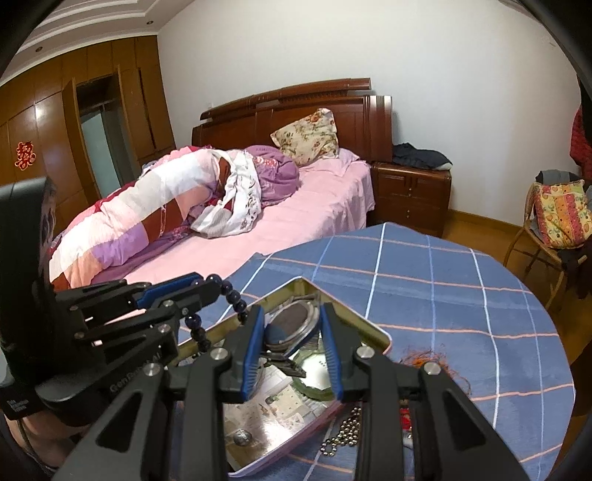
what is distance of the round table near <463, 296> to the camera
approximately 25.1 centimetres

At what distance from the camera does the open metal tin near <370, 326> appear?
approximately 21.5 centimetres

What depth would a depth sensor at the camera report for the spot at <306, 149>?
approximately 131.9 centimetres

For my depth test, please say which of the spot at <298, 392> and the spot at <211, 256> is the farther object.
the spot at <211, 256>

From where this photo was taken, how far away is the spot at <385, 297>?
approximately 28.6 centimetres

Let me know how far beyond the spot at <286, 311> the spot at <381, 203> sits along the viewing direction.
approximately 126.8 centimetres

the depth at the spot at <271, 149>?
approximately 111.7 centimetres

